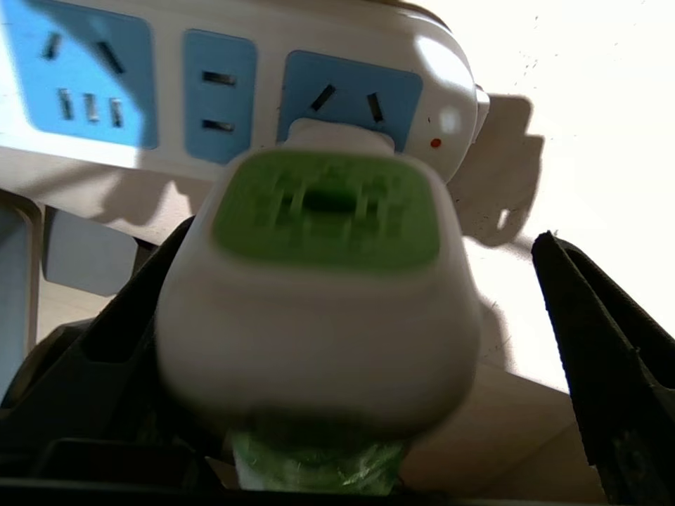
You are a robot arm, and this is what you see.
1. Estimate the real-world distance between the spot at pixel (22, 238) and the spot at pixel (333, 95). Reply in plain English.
Straight line: 128.1cm.
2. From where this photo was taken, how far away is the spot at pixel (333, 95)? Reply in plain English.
The spot at pixel (333, 95) sits about 14.4cm away.
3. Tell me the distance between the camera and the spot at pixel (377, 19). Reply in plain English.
The spot at pixel (377, 19) sits about 13.4cm away.
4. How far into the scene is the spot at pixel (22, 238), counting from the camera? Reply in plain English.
114.5cm or so.
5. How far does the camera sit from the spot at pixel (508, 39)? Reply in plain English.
13.9cm, roughly.
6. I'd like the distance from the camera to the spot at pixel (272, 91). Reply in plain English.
It's about 14.4cm away.
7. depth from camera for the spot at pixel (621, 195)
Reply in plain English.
Around 17.0cm.
